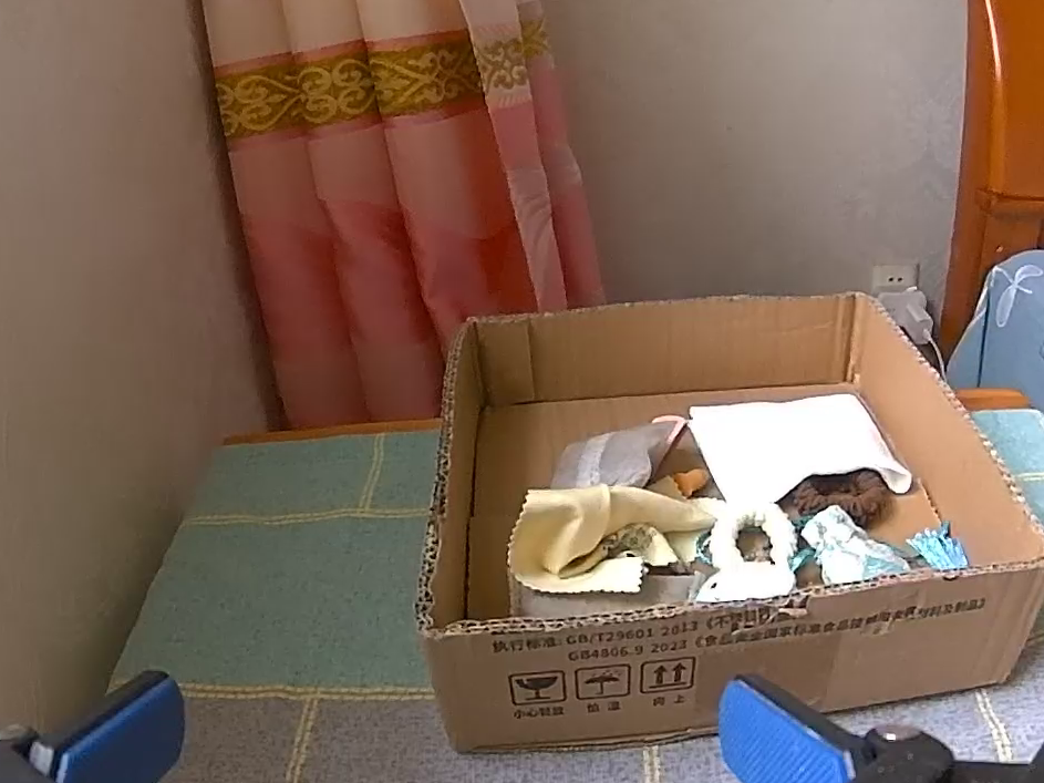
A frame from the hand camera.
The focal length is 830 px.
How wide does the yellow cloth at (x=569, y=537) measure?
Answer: 0.043m
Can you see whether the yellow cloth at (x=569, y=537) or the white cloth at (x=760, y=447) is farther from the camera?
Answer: the white cloth
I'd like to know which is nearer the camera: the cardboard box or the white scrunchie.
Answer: the white scrunchie
